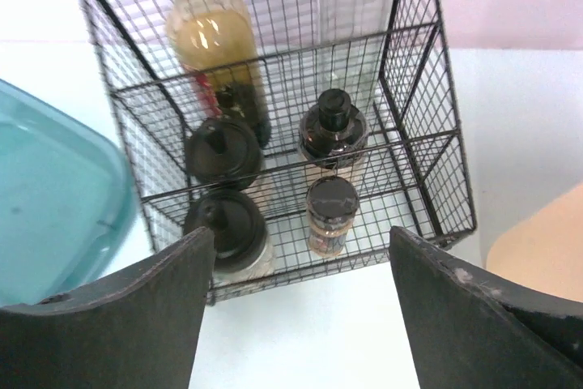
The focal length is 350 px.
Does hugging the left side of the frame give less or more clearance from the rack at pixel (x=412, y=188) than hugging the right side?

More.

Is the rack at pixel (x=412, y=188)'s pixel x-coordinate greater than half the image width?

Yes.

